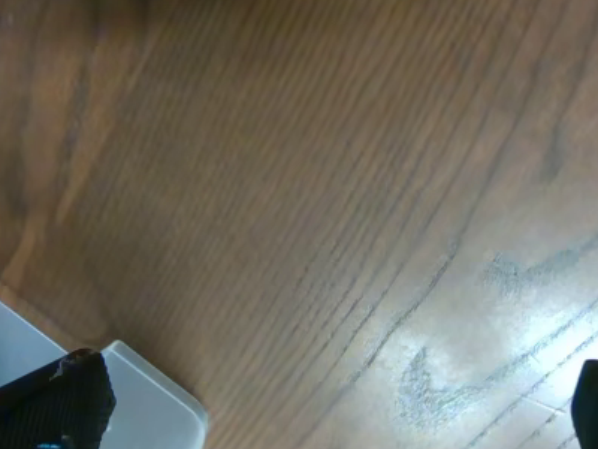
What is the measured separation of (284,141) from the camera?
0.218m

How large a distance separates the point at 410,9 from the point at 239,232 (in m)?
0.124

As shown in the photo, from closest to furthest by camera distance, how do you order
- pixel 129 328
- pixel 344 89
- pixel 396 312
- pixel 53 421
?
pixel 53 421, pixel 344 89, pixel 396 312, pixel 129 328

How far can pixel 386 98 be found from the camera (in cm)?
20.7

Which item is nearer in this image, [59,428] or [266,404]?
[59,428]

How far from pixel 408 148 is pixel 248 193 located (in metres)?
0.075

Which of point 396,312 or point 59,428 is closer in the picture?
point 59,428

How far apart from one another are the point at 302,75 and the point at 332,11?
2.9 centimetres

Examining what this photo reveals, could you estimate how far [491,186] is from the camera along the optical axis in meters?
0.210

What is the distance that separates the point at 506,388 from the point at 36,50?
0.271 m

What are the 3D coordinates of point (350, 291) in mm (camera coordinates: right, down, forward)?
(25, 32, 231)

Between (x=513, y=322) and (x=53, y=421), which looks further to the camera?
(x=513, y=322)

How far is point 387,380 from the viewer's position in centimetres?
24.0

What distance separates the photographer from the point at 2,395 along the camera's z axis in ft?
0.245

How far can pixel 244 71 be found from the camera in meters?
0.213

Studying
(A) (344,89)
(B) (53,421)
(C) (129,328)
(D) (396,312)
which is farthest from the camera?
(C) (129,328)

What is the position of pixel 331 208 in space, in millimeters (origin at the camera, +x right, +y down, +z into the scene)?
(15, -7, 223)

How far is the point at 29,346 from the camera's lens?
0.258 meters

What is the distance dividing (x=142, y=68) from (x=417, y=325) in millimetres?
173

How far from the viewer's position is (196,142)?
8.79 inches

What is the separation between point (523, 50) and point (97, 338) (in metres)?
0.244

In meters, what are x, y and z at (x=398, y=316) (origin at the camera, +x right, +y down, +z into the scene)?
(0.048, 0.044, 0.231)

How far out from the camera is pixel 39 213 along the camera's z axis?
24.2 centimetres
